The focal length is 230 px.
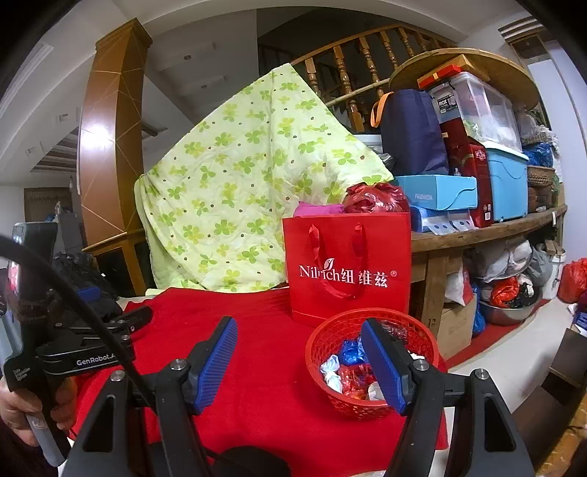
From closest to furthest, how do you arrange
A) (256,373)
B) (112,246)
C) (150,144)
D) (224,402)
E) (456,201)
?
1. (224,402)
2. (256,373)
3. (456,201)
4. (112,246)
5. (150,144)

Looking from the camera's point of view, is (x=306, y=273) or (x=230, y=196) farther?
(x=230, y=196)

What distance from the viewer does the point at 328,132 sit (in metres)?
0.93

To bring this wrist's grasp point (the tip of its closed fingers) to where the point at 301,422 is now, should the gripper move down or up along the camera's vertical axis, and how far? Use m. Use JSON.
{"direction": "down", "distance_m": 0.276}

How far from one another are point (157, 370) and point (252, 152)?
119.0cm

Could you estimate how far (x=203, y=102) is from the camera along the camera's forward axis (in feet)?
9.57

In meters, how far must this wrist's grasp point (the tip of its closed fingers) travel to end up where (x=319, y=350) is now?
0.32

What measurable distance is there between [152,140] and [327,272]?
4.52 m

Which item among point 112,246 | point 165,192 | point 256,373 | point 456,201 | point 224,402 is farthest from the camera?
point 165,192

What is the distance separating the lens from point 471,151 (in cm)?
55.4

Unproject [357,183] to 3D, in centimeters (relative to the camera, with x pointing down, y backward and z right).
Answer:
(-26.2, -74.2, 20.9)

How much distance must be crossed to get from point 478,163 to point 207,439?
111.1 cm

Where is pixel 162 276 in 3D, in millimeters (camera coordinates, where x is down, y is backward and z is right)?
(117, -1256, -861)

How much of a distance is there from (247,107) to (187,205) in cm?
71.9

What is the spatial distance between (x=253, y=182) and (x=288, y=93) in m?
0.61

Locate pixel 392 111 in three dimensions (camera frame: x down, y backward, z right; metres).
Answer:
(-0.552, -0.659, 0.356)

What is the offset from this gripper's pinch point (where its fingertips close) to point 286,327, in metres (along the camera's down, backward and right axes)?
(0.179, -0.554, -0.036)

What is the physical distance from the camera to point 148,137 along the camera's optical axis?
10.250 ft

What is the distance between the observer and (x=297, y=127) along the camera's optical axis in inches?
39.69

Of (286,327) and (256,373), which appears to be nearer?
(256,373)

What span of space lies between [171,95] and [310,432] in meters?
3.82

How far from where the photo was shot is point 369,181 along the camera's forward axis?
733mm

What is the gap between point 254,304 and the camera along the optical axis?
0.91m

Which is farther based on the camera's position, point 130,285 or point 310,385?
point 130,285

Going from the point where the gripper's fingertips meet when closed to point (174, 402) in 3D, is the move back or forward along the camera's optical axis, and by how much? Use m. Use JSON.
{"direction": "back", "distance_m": 0.067}

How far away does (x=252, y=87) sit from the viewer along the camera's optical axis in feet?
3.76

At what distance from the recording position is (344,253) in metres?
0.54
